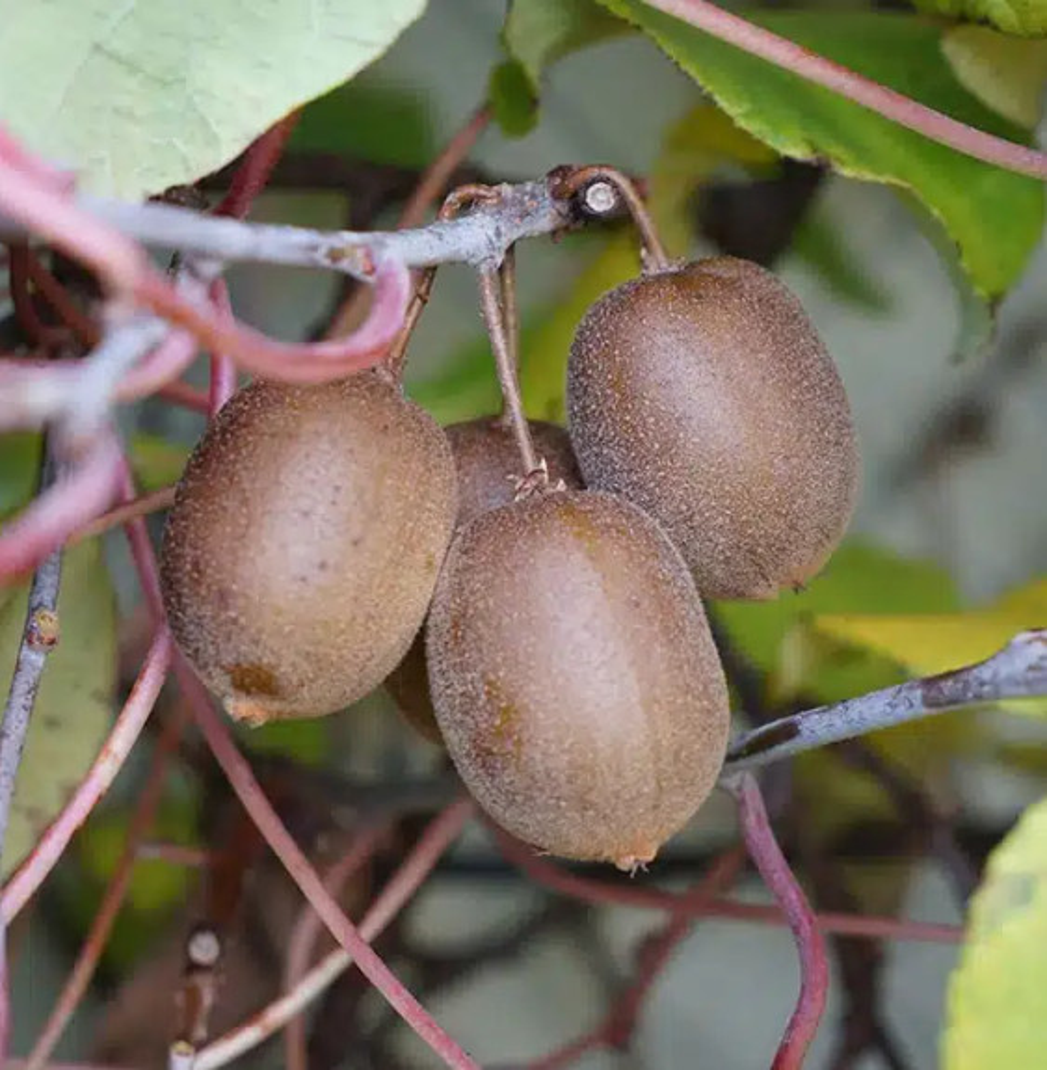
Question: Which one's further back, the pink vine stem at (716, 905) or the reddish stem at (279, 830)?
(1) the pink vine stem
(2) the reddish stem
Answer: (1) the pink vine stem

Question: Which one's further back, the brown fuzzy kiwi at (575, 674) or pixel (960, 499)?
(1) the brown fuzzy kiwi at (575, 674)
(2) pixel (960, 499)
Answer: (2) pixel (960, 499)

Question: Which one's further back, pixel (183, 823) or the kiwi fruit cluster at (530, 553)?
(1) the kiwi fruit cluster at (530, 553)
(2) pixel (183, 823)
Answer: (2) pixel (183, 823)

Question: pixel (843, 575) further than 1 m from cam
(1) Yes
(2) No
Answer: (2) No

